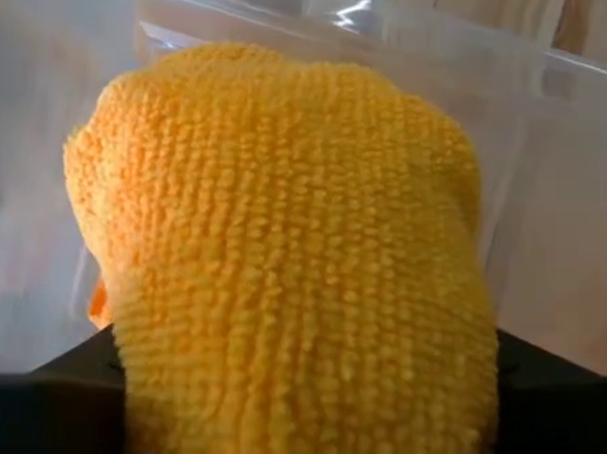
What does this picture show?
It shows a close-up of a yellow-orange, towel-like cloth in front of clear, shiny plastic, with dark shapes at the lower edges.
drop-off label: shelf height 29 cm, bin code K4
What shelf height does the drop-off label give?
29 cm
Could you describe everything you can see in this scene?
A fuzzy, yellow-orange cloth with a ribbed, looped texture fills most of the view. Behind it is something clear and shiny that looks like plastic, with a bit of wood-like surface showing at the top. Dark shapes, probably parts of the gripper, sit at the lower left and lower right edges.
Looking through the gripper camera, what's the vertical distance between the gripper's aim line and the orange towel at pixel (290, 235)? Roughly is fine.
up by 3 cm
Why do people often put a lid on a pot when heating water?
A lid keeps heat and steam in, so the water boils faster.
